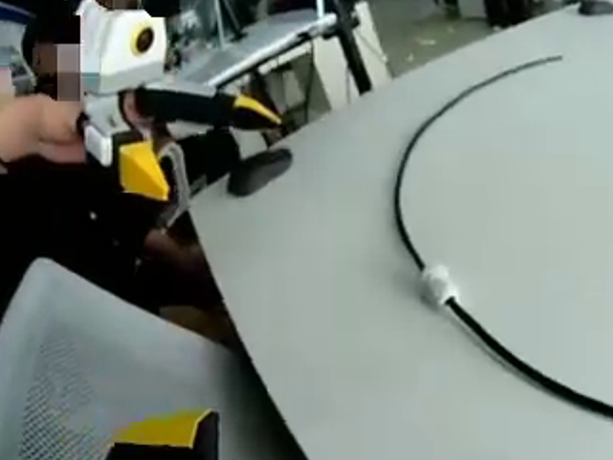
> Please report how much more distance separates the camera from point (386,10) than from point (514,336). Measure in mm.
4095 millimeters
> Work out how far point (247,252) is from the camera's viewpoint. Measure in mm.
431 millimeters
> Point (453,39) and point (201,109): distance, in mm?
3445 millimeters
